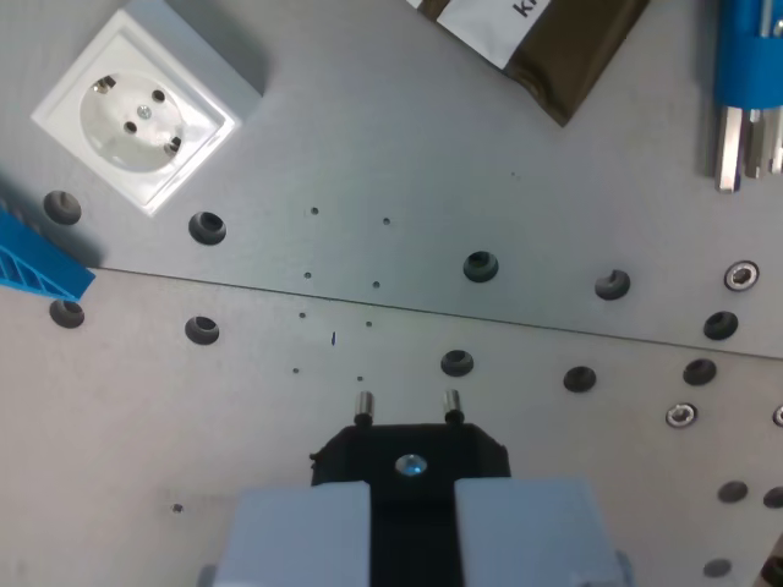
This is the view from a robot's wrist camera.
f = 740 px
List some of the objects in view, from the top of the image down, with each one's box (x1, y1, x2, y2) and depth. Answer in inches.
white power socket: [32, 0, 261, 215], 12.0 in
blue plastic part: [714, 0, 783, 110], 12.5 in
brown snack package: [418, 0, 648, 126], 12.1 in
blue hex key set: [714, 0, 783, 193], 12.6 in
blue plastic part: [0, 210, 94, 302], 13.5 in

